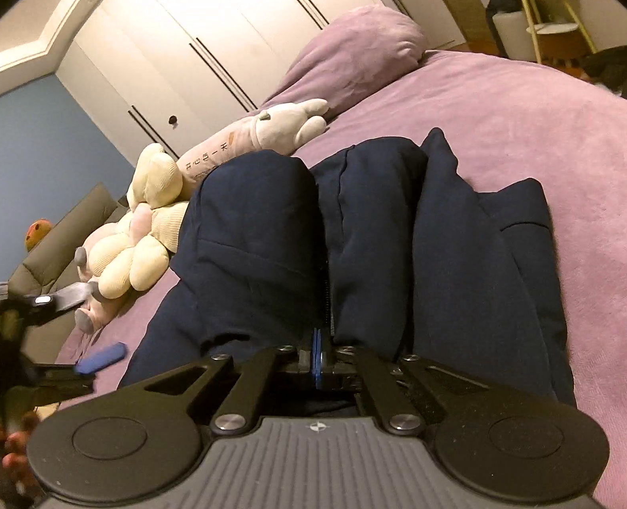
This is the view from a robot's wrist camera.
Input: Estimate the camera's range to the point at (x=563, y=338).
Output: 10 centimetres.
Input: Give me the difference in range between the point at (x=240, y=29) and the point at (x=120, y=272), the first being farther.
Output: 87 centimetres.
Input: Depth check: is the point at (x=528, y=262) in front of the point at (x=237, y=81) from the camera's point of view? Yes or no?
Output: Yes.
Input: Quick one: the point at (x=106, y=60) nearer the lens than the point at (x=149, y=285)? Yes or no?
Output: No.
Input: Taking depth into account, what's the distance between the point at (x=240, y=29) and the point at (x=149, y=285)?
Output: 189 centimetres.
